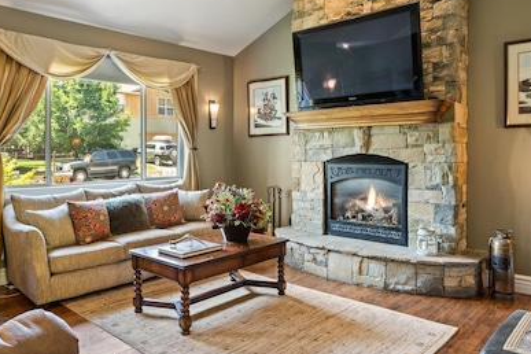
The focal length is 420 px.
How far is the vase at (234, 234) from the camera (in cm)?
365.4
